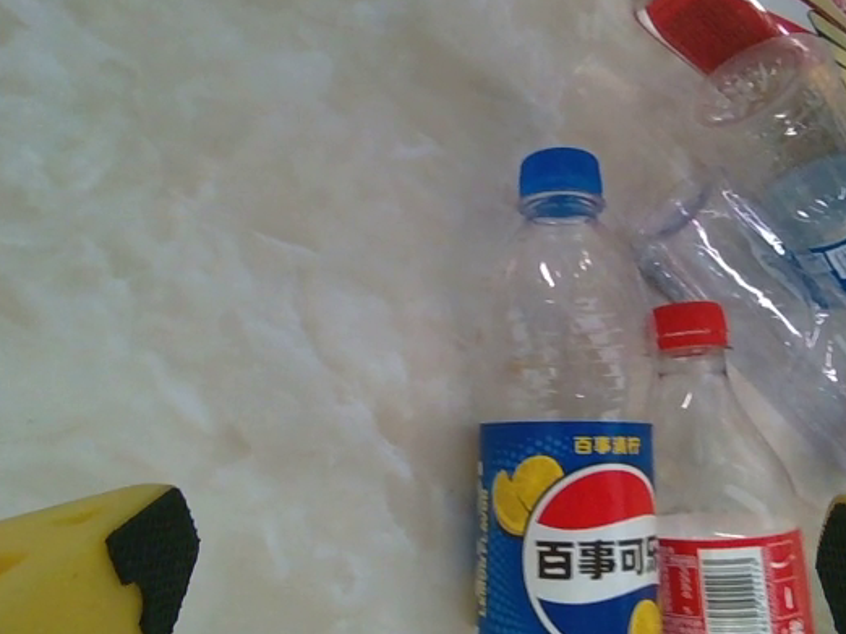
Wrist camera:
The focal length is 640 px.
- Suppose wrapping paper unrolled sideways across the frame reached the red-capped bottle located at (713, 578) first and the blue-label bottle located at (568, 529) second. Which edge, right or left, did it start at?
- right
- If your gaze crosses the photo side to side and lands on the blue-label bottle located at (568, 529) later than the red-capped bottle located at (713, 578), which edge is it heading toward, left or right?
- left
